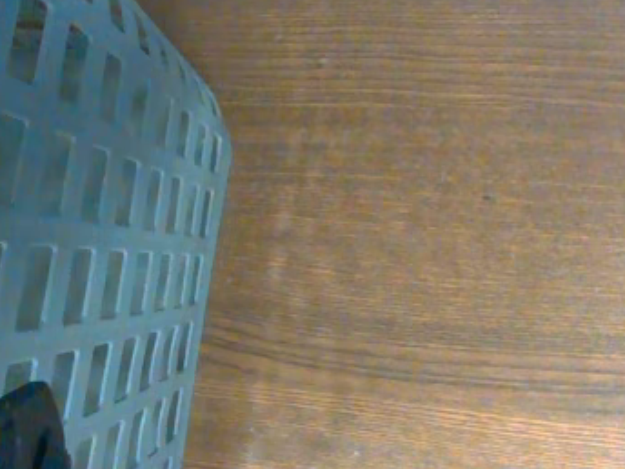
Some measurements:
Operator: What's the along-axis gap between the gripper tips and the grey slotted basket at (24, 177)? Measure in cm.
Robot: 9.1
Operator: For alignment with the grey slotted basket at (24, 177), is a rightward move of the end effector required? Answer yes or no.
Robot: no
